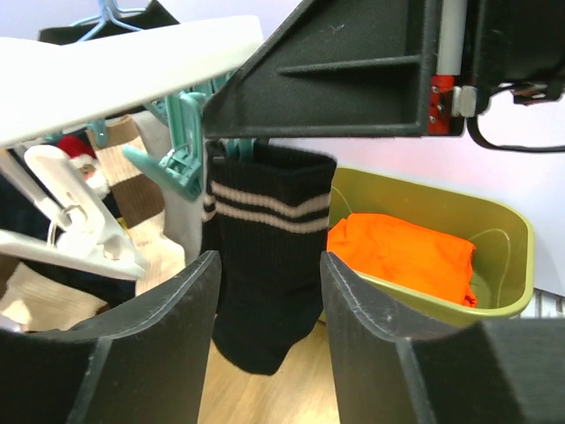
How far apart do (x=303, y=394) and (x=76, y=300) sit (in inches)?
14.03

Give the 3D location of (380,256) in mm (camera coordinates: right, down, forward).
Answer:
(160, 68, 580)

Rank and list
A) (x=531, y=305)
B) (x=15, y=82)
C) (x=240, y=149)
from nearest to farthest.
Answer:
1. (x=15, y=82)
2. (x=240, y=149)
3. (x=531, y=305)

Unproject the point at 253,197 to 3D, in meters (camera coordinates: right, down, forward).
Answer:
(-0.016, -0.010, 0.178)

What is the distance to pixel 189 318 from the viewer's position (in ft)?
0.324

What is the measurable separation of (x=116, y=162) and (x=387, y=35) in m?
0.391

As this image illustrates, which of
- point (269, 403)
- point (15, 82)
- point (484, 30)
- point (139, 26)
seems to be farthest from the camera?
point (269, 403)

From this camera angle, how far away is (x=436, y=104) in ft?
0.370

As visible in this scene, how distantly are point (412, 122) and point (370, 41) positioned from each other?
3.1 centimetres

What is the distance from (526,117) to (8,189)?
0.691 m

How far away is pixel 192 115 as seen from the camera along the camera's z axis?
0.121 metres

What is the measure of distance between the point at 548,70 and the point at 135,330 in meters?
0.154

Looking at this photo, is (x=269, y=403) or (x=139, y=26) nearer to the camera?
(x=139, y=26)

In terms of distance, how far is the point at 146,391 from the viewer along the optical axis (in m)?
0.070

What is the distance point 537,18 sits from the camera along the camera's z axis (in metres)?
0.107

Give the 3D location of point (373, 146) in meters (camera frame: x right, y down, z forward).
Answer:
(0.165, -0.130, 0.641)

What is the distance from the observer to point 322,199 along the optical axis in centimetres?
19.1

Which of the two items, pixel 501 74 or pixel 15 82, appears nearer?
pixel 15 82

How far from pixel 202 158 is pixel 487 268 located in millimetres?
610

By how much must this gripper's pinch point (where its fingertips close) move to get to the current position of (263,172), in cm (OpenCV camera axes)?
(-0.4, -4.0, 1.9)

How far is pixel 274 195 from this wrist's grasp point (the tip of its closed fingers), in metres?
0.040

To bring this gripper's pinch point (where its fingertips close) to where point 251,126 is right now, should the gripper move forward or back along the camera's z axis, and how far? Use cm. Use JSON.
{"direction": "back", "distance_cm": 2.3}

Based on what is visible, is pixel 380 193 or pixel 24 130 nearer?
pixel 24 130

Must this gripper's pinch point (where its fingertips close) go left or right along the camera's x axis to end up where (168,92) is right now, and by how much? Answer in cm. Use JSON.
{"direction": "left", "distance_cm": 2.8}

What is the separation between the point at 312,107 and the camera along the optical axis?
0.122 m

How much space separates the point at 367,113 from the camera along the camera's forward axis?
0.393ft

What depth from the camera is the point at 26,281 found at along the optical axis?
44.8 centimetres
